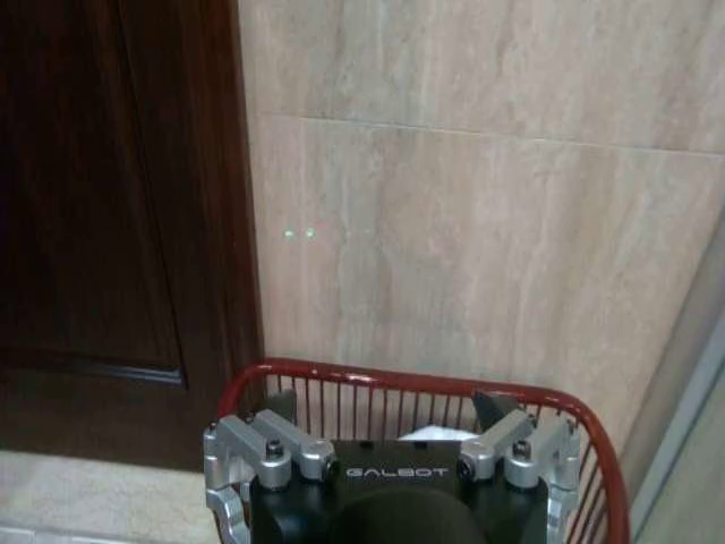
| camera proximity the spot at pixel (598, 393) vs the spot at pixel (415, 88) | The spot at pixel (415, 88). |
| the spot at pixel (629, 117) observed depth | 37.2 centimetres. |
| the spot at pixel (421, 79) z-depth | 38.3 centimetres. |
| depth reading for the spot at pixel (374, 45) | 37.6 centimetres. |
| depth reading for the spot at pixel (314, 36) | 37.8 centimetres. |
